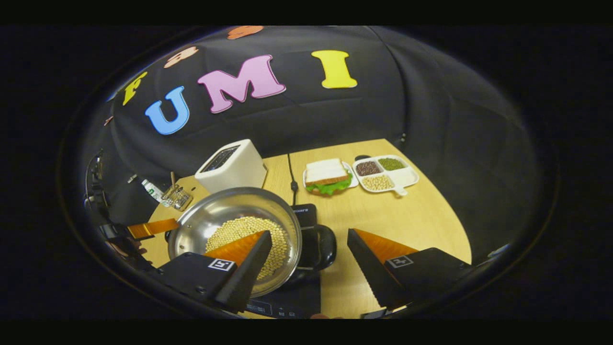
The spot at [263, 101] lies at roughly 471 mm from the camera.
When the spot at [221, 128] and the spot at [379, 245] are compared by distance to the camera, the closer is the spot at [379, 245].
In camera coordinates, the spot at [249, 135] has a depth of 580 mm.
The spot at [221, 128] lies at a distance from the spot at [218, 255] of about 658 mm.
Between the spot at [218, 255] and the spot at [324, 93], the lens is nearest to the spot at [218, 255].
The spot at [300, 152] has a depth from the camera of 525 mm.
Straight-line distance, the spot at [379, 245] to the spot at [324, 93]: 602 mm.
Taking depth into account, the spot at [249, 135] and the spot at [300, 152] are 268 mm apart.
